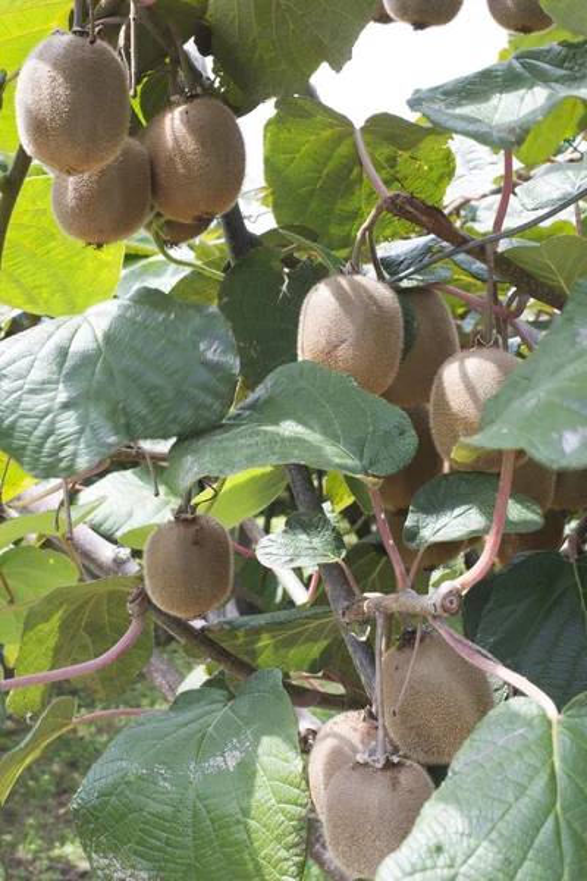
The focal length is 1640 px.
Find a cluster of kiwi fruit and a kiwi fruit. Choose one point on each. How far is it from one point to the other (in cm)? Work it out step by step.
Cluster of kiwi fruit: at (411, 736), depth ≈ 75.8 cm
Kiwi fruit: at (72, 104), depth ≈ 81.9 cm
Gap in the image plane ≈ 34.5 cm
Depth gap = 81.9 − 75.8 = 6.1 cm
Distance = √(gap in the image plane² + depth gap²) = √(34.5² + 6.1²) = 35.0 cm
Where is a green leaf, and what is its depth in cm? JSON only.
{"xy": [303, 429], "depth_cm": 77.4}
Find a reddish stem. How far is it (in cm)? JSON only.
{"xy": [495, 526], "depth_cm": 72.5}
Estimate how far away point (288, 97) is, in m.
0.95
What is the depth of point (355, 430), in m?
0.78
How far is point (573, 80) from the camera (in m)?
0.75
